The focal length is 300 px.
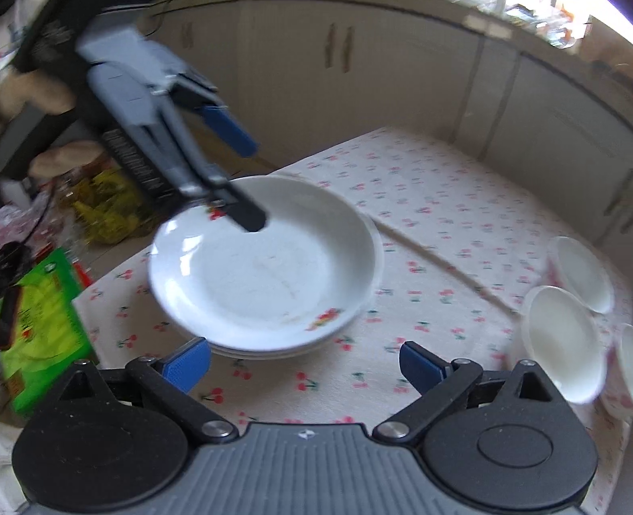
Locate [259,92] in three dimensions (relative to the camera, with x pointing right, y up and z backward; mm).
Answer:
(-208, 620, -984)

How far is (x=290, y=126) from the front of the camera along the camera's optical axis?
0.99 m

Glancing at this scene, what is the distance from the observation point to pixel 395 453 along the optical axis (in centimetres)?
4.8

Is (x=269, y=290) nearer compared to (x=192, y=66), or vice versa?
(x=269, y=290)

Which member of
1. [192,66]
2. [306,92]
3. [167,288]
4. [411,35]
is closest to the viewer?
[167,288]

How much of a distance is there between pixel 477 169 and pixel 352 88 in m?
0.48

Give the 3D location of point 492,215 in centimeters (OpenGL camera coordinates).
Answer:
(24.7, 6.1, -36.5)

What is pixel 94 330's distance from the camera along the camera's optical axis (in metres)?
0.21

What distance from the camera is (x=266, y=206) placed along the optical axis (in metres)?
0.29

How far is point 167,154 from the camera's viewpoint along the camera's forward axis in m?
0.11

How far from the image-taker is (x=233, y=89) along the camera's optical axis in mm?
1057

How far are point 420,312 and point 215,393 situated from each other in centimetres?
18.3

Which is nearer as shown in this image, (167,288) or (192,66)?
(167,288)

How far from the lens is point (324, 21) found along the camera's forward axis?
0.66 meters

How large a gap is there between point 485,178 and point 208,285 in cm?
45.2

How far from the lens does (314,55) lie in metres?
0.75

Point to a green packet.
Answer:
(39, 327)

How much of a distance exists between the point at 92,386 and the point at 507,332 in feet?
1.01
